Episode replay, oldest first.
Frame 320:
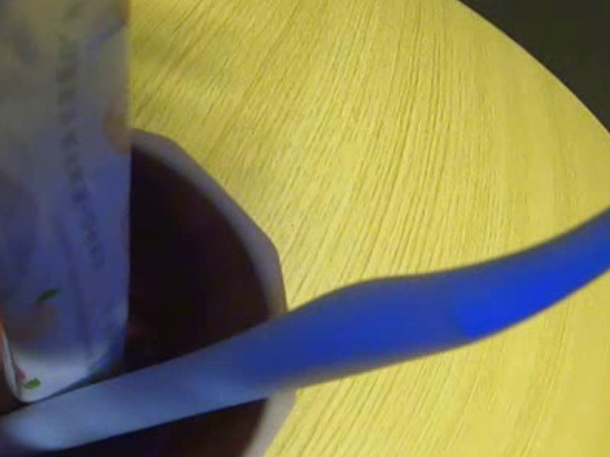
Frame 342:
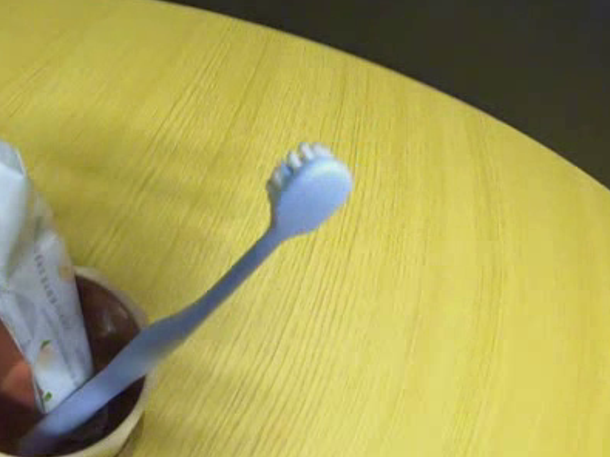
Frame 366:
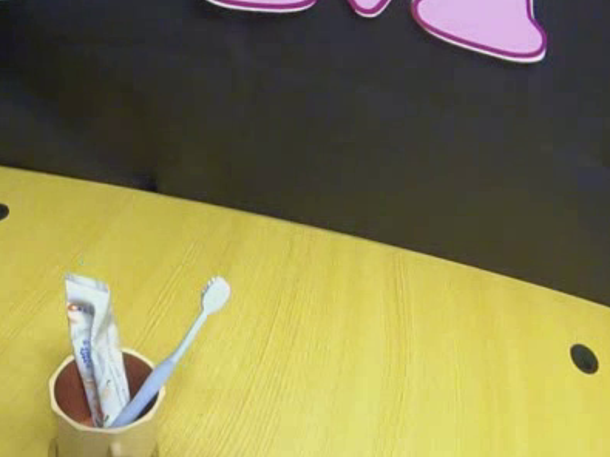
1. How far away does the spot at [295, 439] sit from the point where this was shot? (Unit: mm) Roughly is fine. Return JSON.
{"answer_mm": 393}
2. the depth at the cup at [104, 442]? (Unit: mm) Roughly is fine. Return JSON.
{"answer_mm": 260}
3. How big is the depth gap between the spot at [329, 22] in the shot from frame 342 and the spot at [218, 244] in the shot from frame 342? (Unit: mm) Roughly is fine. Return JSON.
{"answer_mm": 149}
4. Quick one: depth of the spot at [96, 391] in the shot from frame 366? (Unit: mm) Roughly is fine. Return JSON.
{"answer_mm": 292}
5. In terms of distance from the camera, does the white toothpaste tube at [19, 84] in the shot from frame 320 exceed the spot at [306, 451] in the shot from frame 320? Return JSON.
{"answer": false}
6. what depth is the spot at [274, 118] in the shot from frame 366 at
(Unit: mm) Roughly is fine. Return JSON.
{"answer_mm": 574}
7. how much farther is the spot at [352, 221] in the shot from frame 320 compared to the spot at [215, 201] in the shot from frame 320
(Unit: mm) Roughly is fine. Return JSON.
{"answer_mm": 142}
